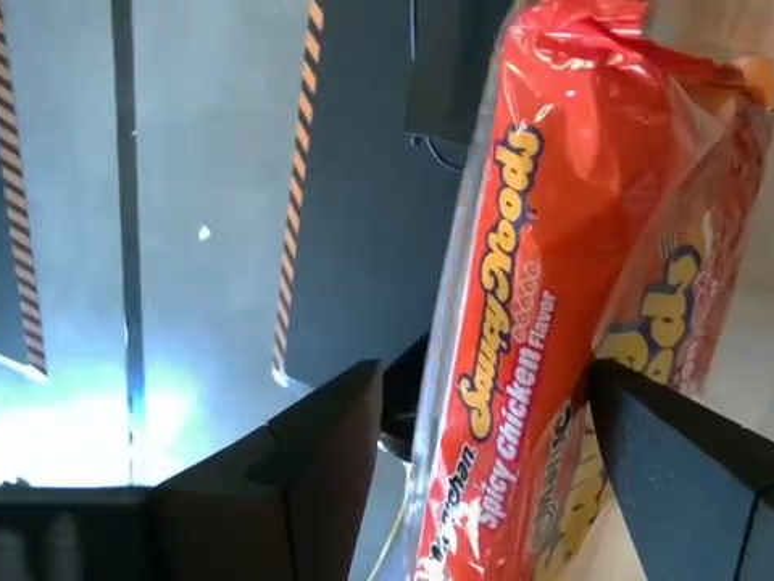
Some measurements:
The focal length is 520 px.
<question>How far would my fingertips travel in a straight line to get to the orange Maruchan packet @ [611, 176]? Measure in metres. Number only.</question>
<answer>0.048</answer>
